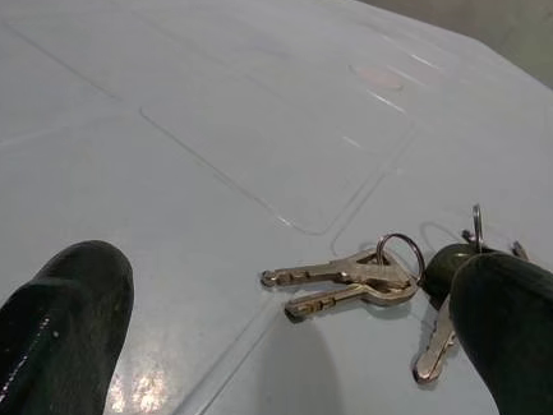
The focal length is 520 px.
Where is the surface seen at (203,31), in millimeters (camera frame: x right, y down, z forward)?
(-54, -130, 388)

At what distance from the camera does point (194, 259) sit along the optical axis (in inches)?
6.34

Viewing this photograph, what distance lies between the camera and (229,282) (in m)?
0.158

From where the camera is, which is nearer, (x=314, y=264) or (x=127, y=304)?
(x=127, y=304)

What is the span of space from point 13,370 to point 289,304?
105 millimetres

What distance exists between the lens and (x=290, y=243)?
0.611 feet

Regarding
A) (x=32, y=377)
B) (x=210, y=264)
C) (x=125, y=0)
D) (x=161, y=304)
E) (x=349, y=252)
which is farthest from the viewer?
(x=125, y=0)

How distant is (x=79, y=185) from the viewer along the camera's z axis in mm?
173

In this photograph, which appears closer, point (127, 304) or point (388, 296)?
point (127, 304)

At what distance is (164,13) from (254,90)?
130mm

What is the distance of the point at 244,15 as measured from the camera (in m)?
0.472

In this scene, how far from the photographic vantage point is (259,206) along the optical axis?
0.201 m

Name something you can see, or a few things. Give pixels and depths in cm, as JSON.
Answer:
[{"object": "keys", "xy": [356, 281], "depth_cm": 17.7}]

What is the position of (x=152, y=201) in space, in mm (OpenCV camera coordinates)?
(-43, -2, 180)

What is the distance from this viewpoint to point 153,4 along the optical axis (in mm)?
403

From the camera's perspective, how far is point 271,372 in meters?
0.134

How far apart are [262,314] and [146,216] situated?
0.053 m

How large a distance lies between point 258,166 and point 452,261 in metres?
0.090
